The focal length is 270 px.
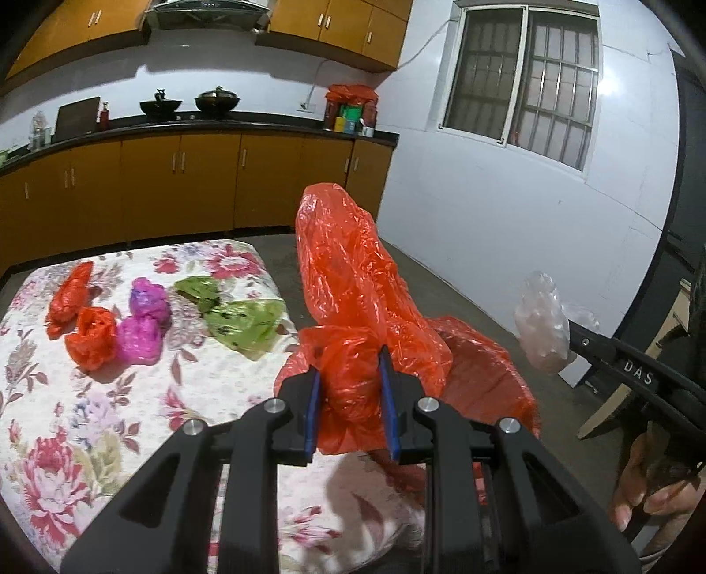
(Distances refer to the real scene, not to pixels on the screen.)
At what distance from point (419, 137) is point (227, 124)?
4.297 feet

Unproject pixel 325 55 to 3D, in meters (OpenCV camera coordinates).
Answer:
(-0.208, -1.917, 1.618)

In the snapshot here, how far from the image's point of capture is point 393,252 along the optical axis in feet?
6.61

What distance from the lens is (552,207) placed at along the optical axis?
106.1 centimetres

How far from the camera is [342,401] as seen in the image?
10.1 cm

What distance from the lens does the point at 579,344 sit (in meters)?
0.13

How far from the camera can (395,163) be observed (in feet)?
6.44

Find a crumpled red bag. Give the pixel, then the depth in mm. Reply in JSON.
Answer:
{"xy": [349, 283], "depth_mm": 124}

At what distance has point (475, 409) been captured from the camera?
39.7cm

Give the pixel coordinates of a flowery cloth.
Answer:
[110, 398]

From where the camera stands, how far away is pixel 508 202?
1.28m

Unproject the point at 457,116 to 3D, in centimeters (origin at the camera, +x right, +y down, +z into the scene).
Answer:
(79.3, -127.6, 160.6)

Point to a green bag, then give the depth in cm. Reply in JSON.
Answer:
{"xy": [238, 314], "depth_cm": 33.3}

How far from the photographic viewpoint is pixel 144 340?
9.41 inches

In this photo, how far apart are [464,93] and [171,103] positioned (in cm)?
202.5

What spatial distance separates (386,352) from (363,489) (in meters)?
0.16

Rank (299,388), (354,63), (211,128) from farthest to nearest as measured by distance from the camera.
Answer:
(354,63)
(211,128)
(299,388)

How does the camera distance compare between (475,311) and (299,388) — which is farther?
(475,311)

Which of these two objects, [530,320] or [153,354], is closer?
[530,320]
